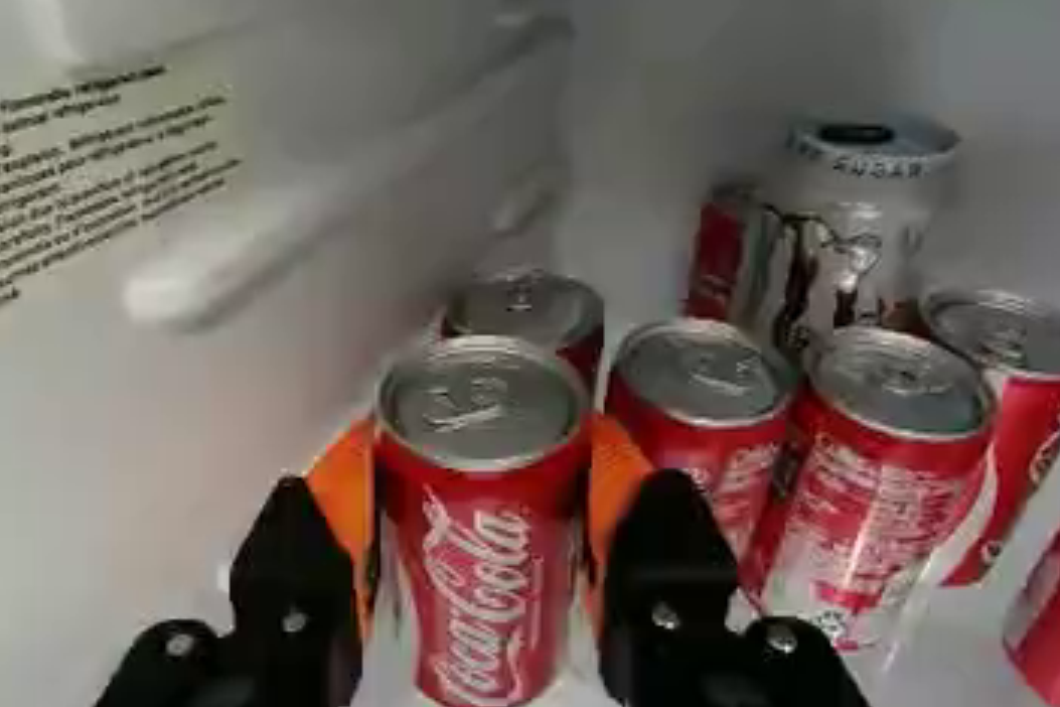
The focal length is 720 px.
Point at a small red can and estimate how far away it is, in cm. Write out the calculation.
Location: (699, 391)
Endpoints: (640, 326), (772, 471)
Size in pixels = sqrt((772 - 640)^2 + (471 - 326)^2) = 196 px
Actual size: about 6.1 cm
Distance = focal length * actual size / size in pixels = 720 * 6.1 / 196 = 22.4 cm
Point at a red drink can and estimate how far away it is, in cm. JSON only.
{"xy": [1040, 358], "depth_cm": 23.0}
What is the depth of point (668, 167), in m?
0.374
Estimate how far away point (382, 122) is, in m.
0.210
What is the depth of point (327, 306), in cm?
20.6
